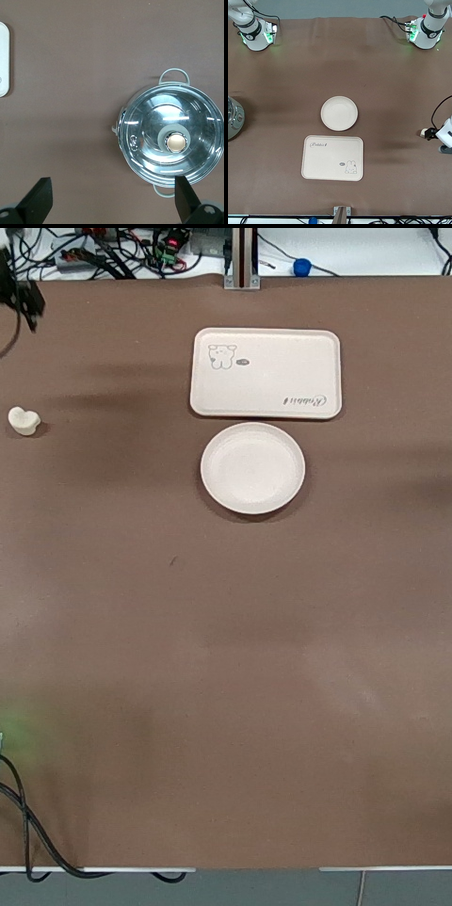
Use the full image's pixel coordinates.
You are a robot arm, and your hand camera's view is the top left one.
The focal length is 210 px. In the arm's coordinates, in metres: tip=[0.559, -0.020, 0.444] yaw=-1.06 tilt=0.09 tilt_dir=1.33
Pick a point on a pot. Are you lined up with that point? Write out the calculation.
Pot: at (171, 138)
Where the gripper would land: (130, 122)
Offset right in the image ≈ 0.085 m
Offset up in the image ≈ -0.024 m
Image right, in the arm's axes = (cos(yaw), sin(yaw)) = (cos(-1.06), sin(-1.06)) = (0.489, -0.872)
Image up, in the arm's axes = (-sin(yaw), cos(yaw)) = (0.872, 0.489)
Move = offset right * image right + offset up * image up = 0.085 * (0.489, -0.872) + (-0.024) * (0.872, 0.489) = (0.021, -0.086) m
New position = tip + move = (0.559, -0.020) + (0.021, -0.086) = (0.580, -0.106) m
Length of the move = sqrt(0.021^2 + (-0.086)^2) = 0.089 m
Lined up (within 0.02 m)? 0.089 >= 0.02, so no
